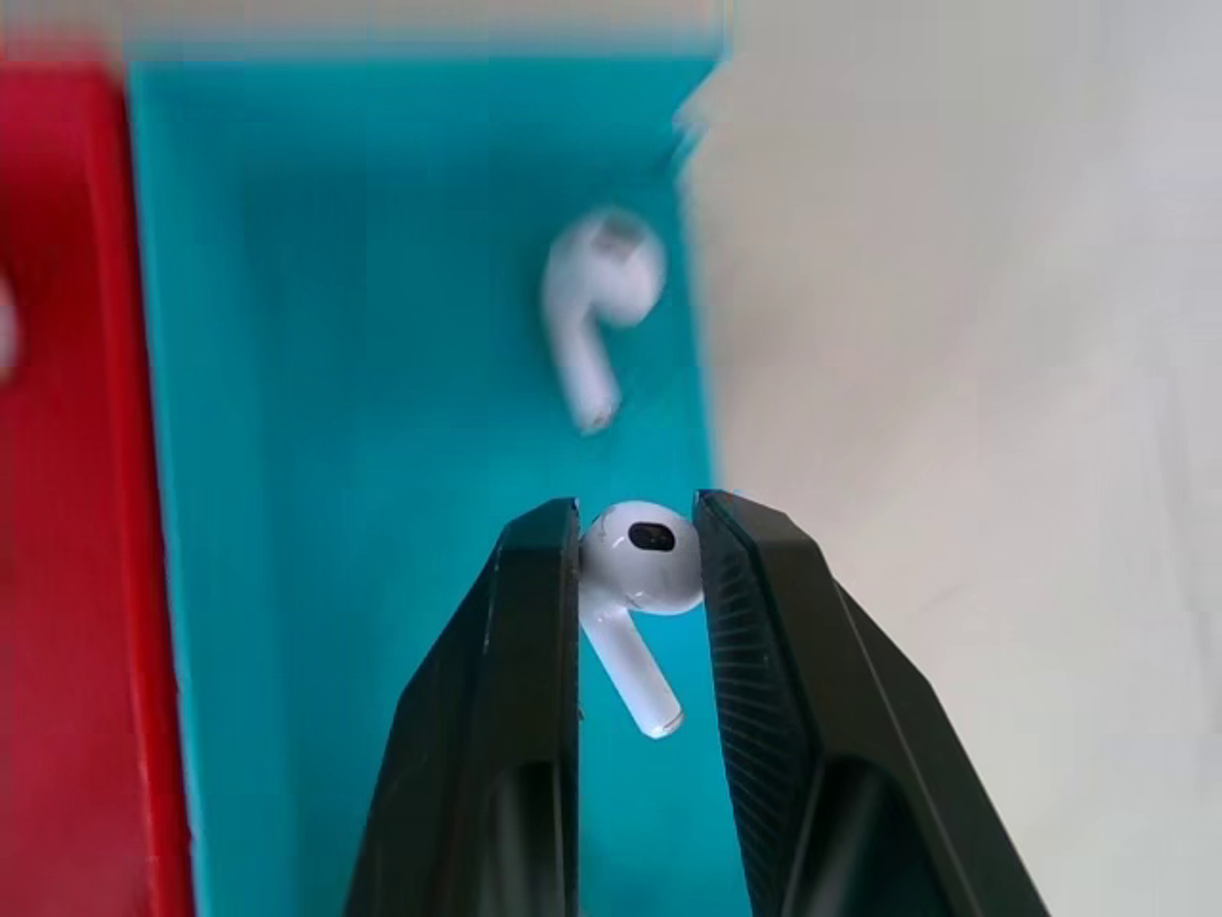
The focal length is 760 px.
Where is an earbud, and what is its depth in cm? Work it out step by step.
Pixel: (604, 272)
Endpoints: (562, 388), (627, 213)
Span in the image = sqrt((627 - 562)^2 + (388 - 213)^2) = 187 px
Real span: about 4.0 cm
Depth = focal length * real span / span in the image = 760 * 4.0 / 187 = 16.3 cm
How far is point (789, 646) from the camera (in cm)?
6.5
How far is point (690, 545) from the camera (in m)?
0.10
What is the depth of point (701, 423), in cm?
16.3
